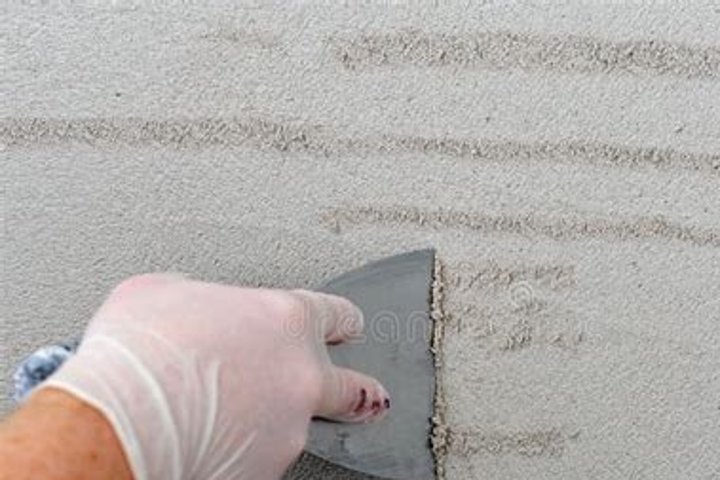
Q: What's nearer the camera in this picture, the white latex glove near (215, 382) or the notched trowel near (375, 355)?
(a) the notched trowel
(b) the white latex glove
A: (b) the white latex glove
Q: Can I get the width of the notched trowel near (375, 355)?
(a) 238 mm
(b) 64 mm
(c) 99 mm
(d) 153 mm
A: (c) 99 mm
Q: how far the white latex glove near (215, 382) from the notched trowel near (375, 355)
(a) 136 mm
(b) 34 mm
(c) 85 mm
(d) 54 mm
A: (a) 136 mm
